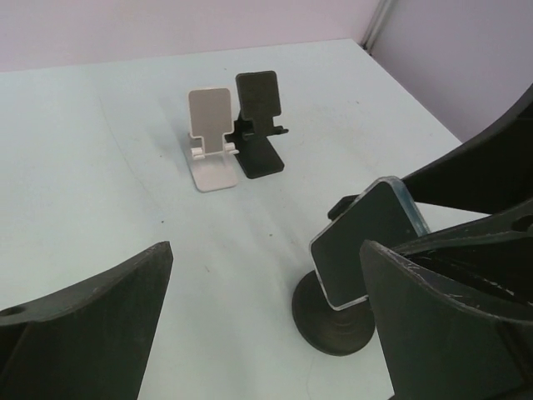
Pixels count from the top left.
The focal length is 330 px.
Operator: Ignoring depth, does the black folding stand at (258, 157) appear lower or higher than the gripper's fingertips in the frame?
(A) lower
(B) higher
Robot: B
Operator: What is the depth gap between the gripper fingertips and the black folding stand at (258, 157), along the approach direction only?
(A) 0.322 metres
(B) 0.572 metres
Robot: A
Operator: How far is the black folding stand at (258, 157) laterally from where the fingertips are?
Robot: 0.015 metres to the left
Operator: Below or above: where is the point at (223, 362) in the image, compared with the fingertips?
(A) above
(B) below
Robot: B
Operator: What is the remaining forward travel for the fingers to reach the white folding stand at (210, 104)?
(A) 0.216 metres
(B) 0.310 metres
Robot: B
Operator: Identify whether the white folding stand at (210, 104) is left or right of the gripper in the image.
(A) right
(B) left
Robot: B
